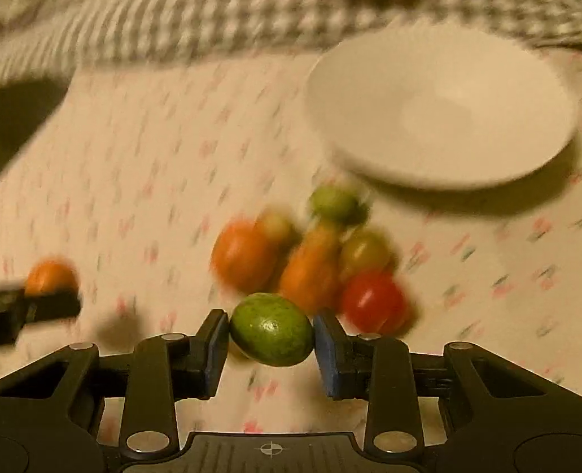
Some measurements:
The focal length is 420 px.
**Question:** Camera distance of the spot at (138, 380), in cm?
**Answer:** 7.6 centimeters.

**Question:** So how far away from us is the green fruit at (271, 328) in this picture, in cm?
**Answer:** 13.0 centimeters.

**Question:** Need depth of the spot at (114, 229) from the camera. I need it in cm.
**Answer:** 31.9 centimeters.

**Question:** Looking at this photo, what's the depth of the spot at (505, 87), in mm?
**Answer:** 308 millimeters.

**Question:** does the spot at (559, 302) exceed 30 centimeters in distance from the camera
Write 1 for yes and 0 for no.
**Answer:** 0

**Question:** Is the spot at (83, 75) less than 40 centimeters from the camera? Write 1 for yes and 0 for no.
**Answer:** 0

